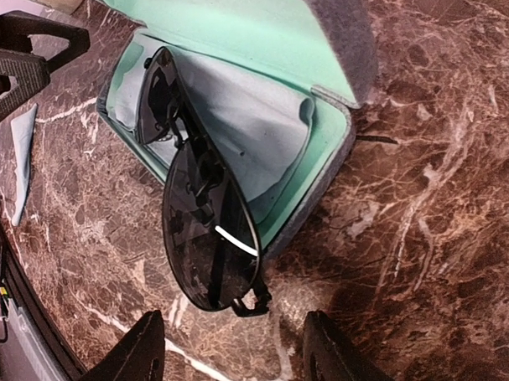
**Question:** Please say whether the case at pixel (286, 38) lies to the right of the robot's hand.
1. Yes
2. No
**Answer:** 1

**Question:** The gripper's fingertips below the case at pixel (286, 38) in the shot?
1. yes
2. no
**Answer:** 1

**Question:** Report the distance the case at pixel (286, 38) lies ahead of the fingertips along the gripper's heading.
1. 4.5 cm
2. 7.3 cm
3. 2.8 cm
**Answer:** 1

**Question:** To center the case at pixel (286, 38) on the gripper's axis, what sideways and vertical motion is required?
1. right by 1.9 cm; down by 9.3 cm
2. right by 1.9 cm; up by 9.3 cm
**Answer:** 2

